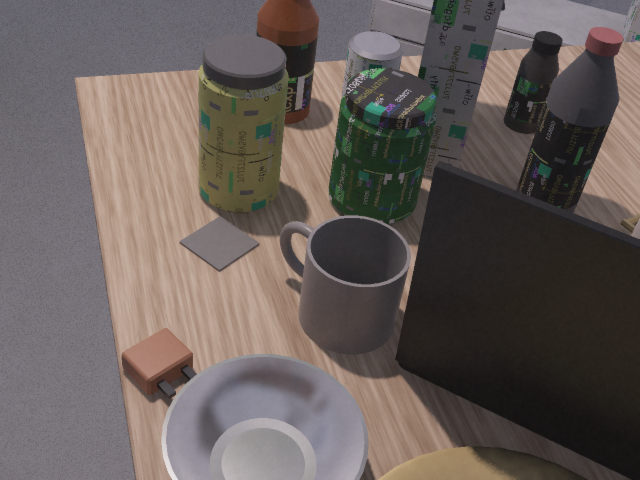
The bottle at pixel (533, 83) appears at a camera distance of 35.2 inches.
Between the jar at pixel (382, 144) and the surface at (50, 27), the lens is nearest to the jar at pixel (382, 144).
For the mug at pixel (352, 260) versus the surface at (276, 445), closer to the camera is the surface at (276, 445).
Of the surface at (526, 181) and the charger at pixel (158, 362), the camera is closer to the charger at pixel (158, 362).
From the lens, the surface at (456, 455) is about 23.0 inches away.
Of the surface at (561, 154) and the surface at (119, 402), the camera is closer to the surface at (561, 154).
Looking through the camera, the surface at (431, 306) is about 23.2 inches away.
